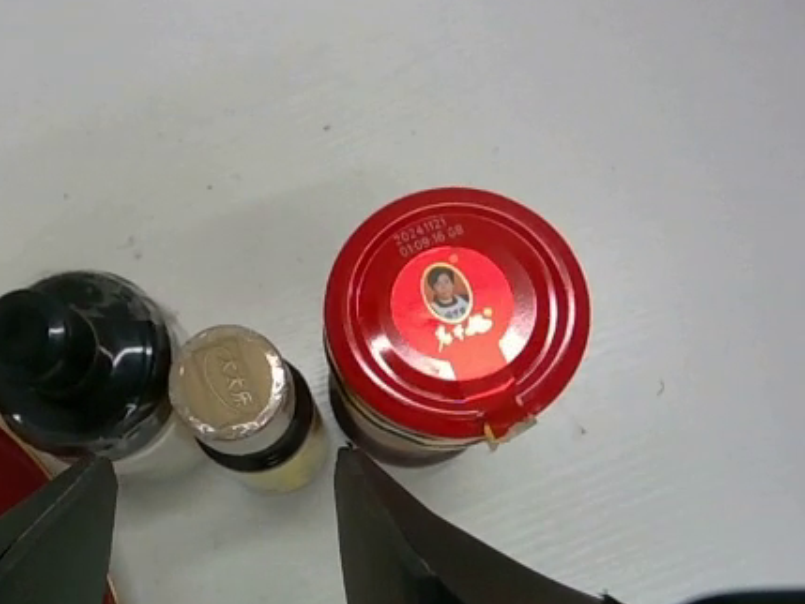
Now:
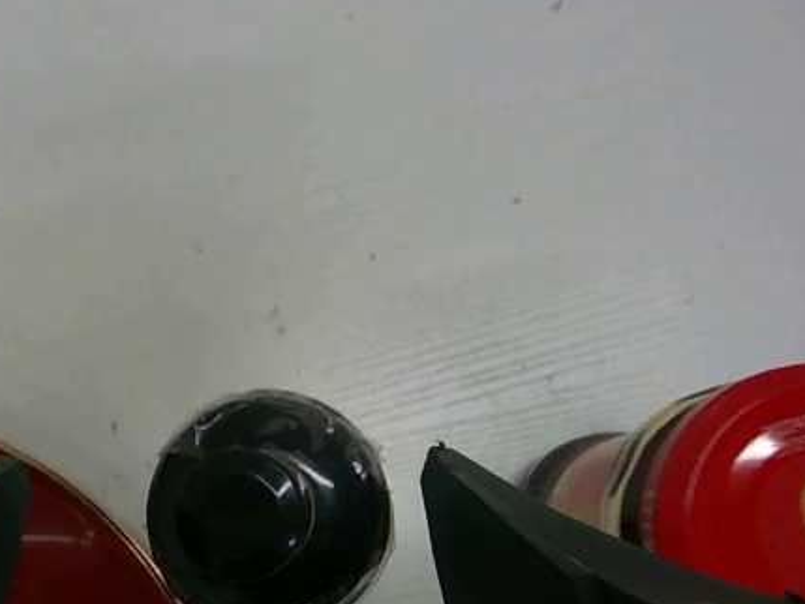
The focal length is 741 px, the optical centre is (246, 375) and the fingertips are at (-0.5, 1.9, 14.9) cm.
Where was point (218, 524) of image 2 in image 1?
[10, 344]
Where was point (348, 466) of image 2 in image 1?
[131, 315]
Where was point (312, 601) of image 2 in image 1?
[110, 420]
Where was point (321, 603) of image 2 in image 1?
[114, 419]
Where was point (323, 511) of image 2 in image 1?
[108, 350]
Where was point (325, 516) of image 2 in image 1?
[110, 355]
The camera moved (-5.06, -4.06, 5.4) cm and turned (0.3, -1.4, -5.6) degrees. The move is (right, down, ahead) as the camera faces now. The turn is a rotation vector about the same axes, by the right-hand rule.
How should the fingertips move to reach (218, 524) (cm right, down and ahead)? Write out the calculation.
Match in image 1: (10, 344)
Lens distortion: small
Corrected for the turn = (10, 344) rotated by (-0.3, 1.4, 5.6) degrees = (34, 326)
Parallax in y = 326 − 524 = -198 px
Pixels from centre = 326 − 375 = -49 px
Depth = (focal length × move down − pixels from centre × move ahead) ÷ parallax = (741 × (-4.06) − (-49) × 5.4) ÷ (-198) = (-3008.46 − (-264.6)) ÷ (-198) = -2743.86 ÷ (-198) = 13.9 cm
Right of the camera = (x − centre x) × depth ÷ focal length = (218 − 246) × 13.9 ÷ 741 = -0.5 cm
Down from the camera = (y − centre y) × depth ÷ focal length = (524 − 375) × 13.9 ÷ 741 = 2.8 cm
From the fingertips = (right, down, depth) − fingertips = (-0.5, 2.8, 13.9) − (-0.5, 1.9, 14.9) = (0.0, 0.9, -1.0) cm
Is that point where the fingertips would close? yes
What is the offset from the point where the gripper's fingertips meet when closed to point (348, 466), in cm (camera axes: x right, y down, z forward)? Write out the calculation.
Match in image 1: (131, 315)
Lens distortion: small
Corrected for the turn = (131, 315) rotated by (-0.3, 1.4, 5.6) degrees = (156, 309)
Parallax in x = 156 − 348 = -192 px
Pixels from centre = 156 − 246 = -90 px
Depth = (focal length × move right − pixels from centre × move ahead) ÷ parallax = (741 × (-5.06) − (-90) × 5.4) ÷ (-192) = (-3749.46 − (-486)) ÷ (-192) = -3263.46 ÷ (-192) = 17.0 cm
Right of the camera = (x − centre x) × depth ÷ focal length = (348 − 246) × 17.0 ÷ 741 = 2.3 cm
Down from the camera = (y − centre y) × depth ÷ focal length = (466 − 375) × 17.0 ÷ 741 = 2.1 cm
From the fingertips = (right, down, depth) − fingertips = (2.3, 2.1, 17.0) − (-0.5, 1.9, 14.9) = (2.8, 0.2, 2.1) cm
Is that point where the fingertips would close? maybe
